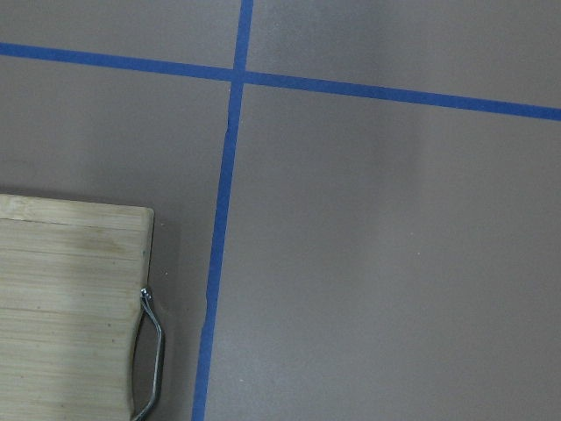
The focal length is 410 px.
Find the real distance, not the image one, between the surface at (421, 13) and the surface at (386, 98).
Options: 80 mm | 23 mm | 53 mm | 35 mm
80 mm

depth from camera for the surface at (57, 285)
Options: 314 mm | 658 mm
314 mm

How far do you reckon the surface at (484, 225) is from the surface at (393, 310)?
Options: 106 mm | 51 mm | 219 mm
106 mm

